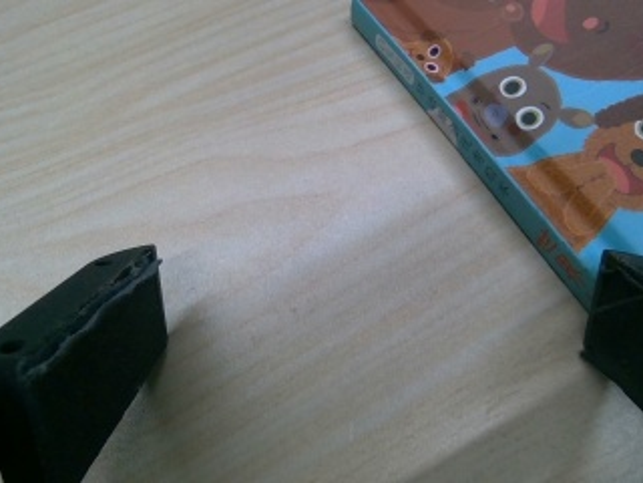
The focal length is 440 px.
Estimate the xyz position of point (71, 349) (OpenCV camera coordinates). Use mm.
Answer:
(-34, 15, 61)

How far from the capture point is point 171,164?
4.73 inches

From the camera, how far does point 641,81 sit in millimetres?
100

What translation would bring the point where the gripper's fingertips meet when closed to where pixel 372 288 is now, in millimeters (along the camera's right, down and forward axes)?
(-1, 4, -11)

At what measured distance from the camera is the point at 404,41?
0.12 metres

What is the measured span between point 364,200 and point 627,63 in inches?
2.81

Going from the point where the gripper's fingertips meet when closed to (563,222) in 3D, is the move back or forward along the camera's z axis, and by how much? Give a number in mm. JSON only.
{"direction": "back", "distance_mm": 25}

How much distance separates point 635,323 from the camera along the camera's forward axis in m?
0.07

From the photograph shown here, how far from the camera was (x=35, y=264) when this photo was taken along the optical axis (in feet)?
0.36

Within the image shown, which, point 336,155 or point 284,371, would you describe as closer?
point 284,371

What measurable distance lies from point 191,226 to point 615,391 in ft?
0.34

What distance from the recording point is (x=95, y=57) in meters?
0.14

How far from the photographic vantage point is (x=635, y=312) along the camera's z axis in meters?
0.07

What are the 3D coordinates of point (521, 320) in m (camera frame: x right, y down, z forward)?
(0.045, 0.018, 0.097)

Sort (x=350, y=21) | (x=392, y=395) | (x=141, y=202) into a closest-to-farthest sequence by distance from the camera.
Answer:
(x=392, y=395) < (x=141, y=202) < (x=350, y=21)

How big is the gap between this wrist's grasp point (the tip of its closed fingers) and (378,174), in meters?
0.03

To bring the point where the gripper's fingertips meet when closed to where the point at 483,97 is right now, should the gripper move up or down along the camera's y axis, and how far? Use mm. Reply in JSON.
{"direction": "up", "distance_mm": 43}

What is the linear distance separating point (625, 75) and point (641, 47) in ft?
0.03

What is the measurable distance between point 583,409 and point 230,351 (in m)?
0.08

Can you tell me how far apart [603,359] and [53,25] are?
0.18 meters

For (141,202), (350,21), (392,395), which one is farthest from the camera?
(350,21)

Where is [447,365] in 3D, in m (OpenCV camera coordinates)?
(0.027, 0.027, 0.094)

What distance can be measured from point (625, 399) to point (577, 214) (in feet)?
0.13

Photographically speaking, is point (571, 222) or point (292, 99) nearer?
point (571, 222)

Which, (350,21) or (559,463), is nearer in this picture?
(559,463)

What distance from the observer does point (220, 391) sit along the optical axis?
94 mm

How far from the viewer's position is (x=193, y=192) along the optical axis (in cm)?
11.6
